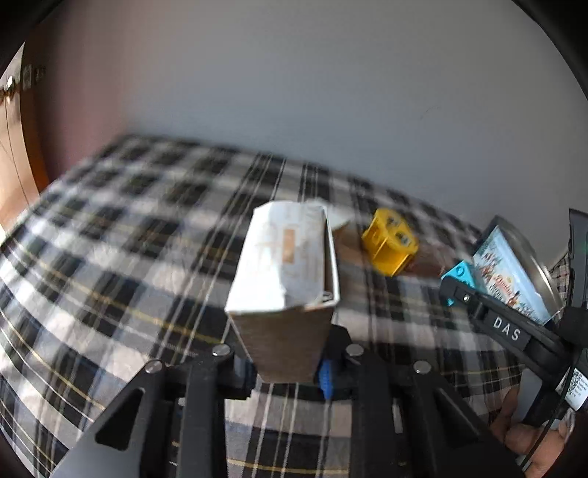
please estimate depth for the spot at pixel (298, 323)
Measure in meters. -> 0.056 meters.
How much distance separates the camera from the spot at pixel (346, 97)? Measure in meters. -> 0.239 meters.
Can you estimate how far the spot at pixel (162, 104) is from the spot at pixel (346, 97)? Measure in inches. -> 10.8 inches.
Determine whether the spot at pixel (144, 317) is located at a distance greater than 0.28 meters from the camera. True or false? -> False.
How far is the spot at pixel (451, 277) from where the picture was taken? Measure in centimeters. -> 15.8 centimeters.
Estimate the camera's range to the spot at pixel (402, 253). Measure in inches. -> 6.6 inches.
